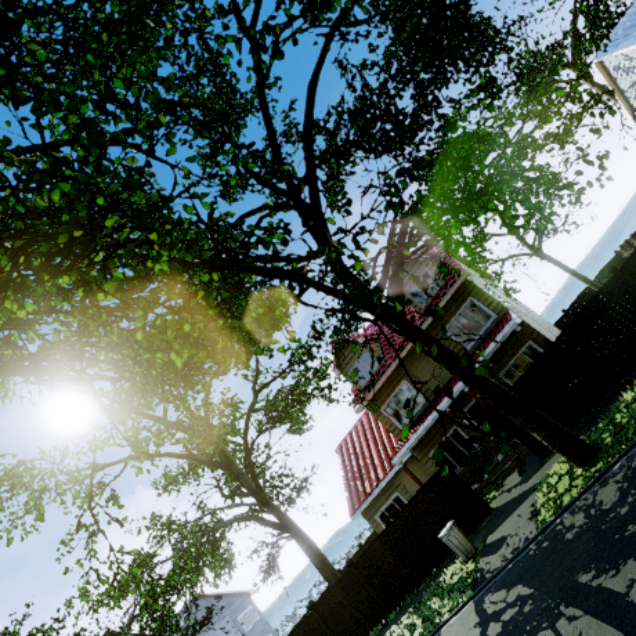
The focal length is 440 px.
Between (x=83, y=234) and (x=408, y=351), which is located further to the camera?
(x=408, y=351)

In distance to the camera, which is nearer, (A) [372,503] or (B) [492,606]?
(B) [492,606]

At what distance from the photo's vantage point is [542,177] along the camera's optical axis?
9233mm

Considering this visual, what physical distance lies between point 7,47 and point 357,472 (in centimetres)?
2265

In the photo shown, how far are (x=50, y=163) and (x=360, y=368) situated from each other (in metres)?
18.1

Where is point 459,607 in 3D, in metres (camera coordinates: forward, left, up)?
(10.83, -3.36, -6.78)

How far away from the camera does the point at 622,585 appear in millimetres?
5762

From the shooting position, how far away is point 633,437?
9.00 metres

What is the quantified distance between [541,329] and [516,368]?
218 centimetres

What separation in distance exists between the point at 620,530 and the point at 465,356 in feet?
15.6

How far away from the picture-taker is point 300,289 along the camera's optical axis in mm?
8320

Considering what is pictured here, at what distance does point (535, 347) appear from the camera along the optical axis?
18.2m

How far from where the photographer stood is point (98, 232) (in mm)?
6187

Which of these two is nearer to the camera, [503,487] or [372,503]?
[503,487]

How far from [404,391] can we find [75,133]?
16886 mm

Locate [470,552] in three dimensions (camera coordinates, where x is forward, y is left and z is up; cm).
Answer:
(1276, -430, -651)

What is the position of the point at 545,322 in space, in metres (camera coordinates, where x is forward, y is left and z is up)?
(23.35, -12.15, -0.17)

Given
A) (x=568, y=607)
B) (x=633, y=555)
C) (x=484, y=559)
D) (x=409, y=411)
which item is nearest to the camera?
(x=409, y=411)

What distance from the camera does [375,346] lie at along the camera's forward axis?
22398mm

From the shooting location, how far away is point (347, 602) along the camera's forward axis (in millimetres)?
17652

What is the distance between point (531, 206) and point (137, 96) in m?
8.12

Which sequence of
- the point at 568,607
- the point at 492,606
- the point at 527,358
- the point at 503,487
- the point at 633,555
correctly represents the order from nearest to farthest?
the point at 633,555, the point at 568,607, the point at 492,606, the point at 503,487, the point at 527,358

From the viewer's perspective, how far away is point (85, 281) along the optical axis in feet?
22.5
